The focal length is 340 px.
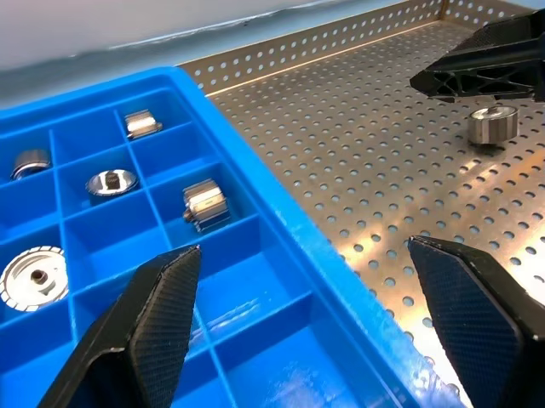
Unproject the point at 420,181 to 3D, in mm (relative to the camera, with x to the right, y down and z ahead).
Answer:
(128, -22, 290)

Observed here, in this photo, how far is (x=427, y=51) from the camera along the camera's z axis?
1.469 feet

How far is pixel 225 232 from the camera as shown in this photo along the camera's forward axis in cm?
19.1

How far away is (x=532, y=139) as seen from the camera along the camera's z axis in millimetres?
320

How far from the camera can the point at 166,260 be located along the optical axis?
8.7cm

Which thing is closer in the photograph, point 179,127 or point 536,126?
point 179,127

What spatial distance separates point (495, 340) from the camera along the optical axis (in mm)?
66

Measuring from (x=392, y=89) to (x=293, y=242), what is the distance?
0.311 metres

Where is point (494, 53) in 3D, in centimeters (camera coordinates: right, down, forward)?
(11.8, -8.1, 17.6)

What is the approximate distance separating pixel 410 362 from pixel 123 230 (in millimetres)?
189

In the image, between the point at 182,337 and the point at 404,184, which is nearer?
the point at 182,337

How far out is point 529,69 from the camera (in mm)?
167

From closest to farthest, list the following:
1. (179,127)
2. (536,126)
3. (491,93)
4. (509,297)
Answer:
(509,297) < (491,93) < (179,127) < (536,126)

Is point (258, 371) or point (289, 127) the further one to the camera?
point (289, 127)

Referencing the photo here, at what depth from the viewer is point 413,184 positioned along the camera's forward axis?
0.287 metres

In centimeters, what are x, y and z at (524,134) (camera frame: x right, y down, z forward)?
(24.8, -7.1, 32.6)

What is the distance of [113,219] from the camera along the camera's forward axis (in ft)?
0.710

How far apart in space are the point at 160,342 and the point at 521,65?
204 millimetres

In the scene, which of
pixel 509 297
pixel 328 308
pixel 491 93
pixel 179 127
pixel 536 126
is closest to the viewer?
pixel 509 297

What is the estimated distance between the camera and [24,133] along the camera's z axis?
0.246m

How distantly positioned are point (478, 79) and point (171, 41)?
414mm

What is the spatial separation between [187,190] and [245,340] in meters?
0.102
